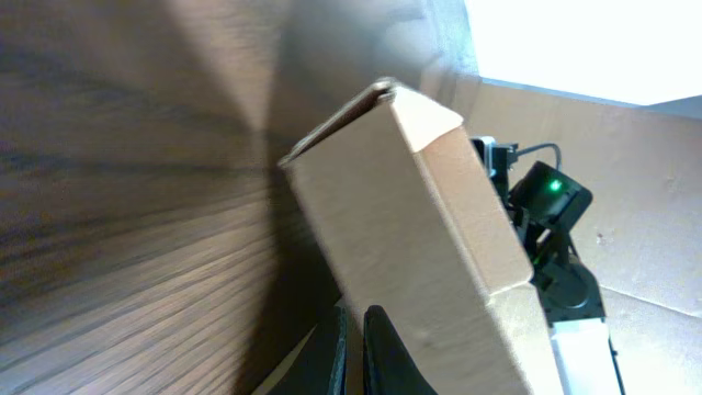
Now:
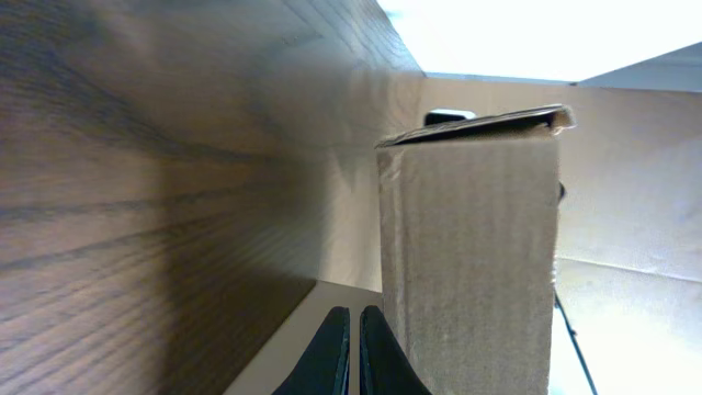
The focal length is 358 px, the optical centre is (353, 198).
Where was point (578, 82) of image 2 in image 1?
[645, 107]
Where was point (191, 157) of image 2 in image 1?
[314, 110]
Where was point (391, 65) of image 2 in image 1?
[460, 63]
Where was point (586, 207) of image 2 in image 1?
[633, 238]
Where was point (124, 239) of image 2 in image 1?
[258, 174]
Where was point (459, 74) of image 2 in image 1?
[517, 84]
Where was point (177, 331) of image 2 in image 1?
[273, 275]
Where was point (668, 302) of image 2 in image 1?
out of view
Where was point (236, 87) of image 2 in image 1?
[354, 52]
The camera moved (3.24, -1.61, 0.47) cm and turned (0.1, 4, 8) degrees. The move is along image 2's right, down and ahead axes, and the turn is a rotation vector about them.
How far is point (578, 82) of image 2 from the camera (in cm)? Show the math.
In image 1: (645, 107)
Lens distortion: small
Without the rotation = (645, 107) rotated by (-0.1, -4, -8) degrees = (591, 76)
Disparity in x = 591 − 578 = 13 px
Pixels from centre = 591 − 353 = 238 px
Depth = (focal length × move right − pixels from centre × move ahead) ÷ disparity = (358 × 3.24 − 238 × 0.47) ÷ 13 = (1159.92 − 111.86) ÷ 13 = 1048.06 ÷ 13 = 80.6 cm
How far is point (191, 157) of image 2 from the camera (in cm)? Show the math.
In image 1: (314, 110)
Lens distortion: small
Without the rotation = (314, 110) rotated by (-0.1, -4, -8) degrees = (277, 118)
Disparity in x = 277 − 191 = 86 px
Pixels from centre = 277 − 353 = -76 px
Depth = (focal length × move right − pixels from centre × move ahead) ÷ disparity = (358 × 3.24 − (-76) × 0.47) ÷ 86 = (1159.92 − (-35.72)) ÷ 86 = 1195.64 ÷ 86 = 13.9 cm
